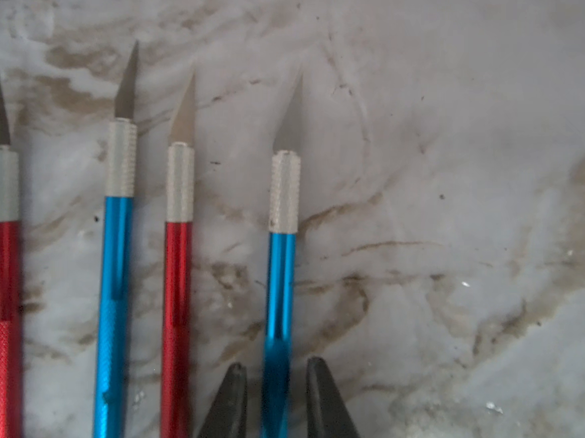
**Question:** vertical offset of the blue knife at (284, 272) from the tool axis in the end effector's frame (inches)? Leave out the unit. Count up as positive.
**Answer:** 1.0

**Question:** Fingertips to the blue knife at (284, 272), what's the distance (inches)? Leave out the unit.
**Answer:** 1.1

